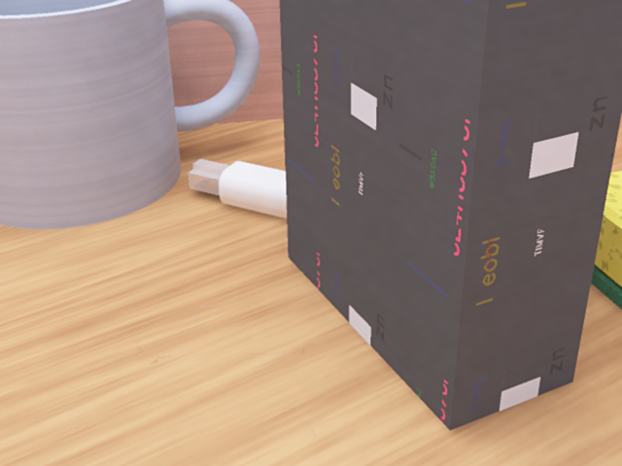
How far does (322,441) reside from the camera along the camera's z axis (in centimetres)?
20.1

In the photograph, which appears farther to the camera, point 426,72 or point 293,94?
point 293,94

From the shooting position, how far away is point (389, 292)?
214 millimetres

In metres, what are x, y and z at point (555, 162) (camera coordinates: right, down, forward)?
(0.052, -0.015, 0.178)

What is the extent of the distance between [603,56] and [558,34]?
0.01 m

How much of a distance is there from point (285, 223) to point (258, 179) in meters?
0.02

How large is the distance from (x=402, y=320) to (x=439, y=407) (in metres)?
0.02

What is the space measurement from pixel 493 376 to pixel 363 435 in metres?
0.03

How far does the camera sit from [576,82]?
0.558ft

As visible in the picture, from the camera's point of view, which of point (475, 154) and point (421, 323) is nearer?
point (475, 154)

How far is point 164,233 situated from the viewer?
29.1 cm

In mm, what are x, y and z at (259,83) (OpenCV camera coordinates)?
(-23, -67, 372)

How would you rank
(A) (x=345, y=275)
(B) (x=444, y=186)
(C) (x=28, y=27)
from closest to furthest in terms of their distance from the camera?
(B) (x=444, y=186)
(A) (x=345, y=275)
(C) (x=28, y=27)

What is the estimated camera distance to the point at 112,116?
28.4cm

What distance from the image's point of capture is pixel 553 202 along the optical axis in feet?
0.60

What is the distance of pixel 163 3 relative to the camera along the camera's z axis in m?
0.30

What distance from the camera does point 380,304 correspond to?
221mm
